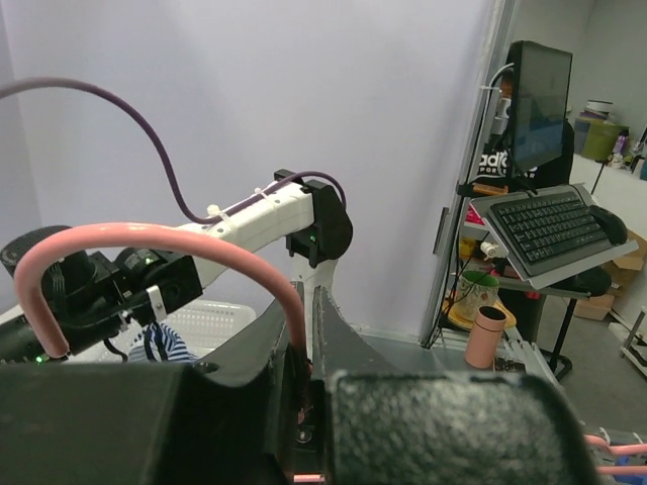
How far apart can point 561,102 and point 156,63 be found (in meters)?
0.852

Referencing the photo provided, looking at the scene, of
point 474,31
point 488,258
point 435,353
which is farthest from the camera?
point 488,258

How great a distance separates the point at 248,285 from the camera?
103.0 centimetres

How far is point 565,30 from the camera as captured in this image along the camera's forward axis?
4380mm

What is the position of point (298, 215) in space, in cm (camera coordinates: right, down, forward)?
(-2.9, -4.0, 51.5)

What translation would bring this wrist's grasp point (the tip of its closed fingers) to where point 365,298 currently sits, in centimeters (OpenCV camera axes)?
(11.6, 11.3, 85.4)

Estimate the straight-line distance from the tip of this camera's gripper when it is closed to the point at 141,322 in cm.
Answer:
29.1

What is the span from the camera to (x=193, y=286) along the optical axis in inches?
16.58

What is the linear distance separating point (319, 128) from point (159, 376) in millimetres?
873

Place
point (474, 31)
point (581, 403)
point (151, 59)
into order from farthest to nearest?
point (581, 403) > point (151, 59) > point (474, 31)

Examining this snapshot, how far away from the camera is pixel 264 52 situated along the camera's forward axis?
823 millimetres

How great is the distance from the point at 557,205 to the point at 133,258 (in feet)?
2.701

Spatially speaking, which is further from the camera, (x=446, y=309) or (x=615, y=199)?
(x=615, y=199)

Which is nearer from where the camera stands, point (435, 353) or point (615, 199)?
point (435, 353)

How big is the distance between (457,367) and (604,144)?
3.657m

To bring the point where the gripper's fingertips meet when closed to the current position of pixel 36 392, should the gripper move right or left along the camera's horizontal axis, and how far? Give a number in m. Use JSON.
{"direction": "left", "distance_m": 0.019}

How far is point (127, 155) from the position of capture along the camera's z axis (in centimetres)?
94.0

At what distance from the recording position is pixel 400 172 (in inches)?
34.54

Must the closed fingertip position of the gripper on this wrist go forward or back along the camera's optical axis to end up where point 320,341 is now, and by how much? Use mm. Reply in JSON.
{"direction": "back", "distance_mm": 57}

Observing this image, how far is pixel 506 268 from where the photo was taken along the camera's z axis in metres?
1.440

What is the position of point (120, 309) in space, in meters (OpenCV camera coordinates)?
(-0.188, 0.059, 0.370)

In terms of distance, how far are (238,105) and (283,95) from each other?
0.105 meters

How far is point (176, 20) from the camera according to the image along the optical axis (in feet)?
2.691

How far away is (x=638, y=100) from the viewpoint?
135.37 inches

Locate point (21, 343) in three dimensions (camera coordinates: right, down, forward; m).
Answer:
(-0.252, 0.081, 0.330)

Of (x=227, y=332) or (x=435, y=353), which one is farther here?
(x=435, y=353)

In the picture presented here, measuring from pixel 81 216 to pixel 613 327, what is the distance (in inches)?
123.45
